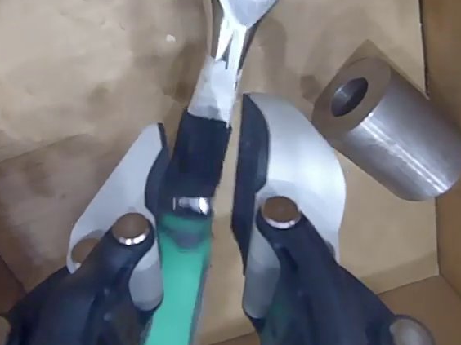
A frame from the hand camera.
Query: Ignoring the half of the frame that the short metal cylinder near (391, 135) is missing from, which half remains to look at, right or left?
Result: Right.
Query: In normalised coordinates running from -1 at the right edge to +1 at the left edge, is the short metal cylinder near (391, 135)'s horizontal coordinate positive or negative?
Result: Negative.
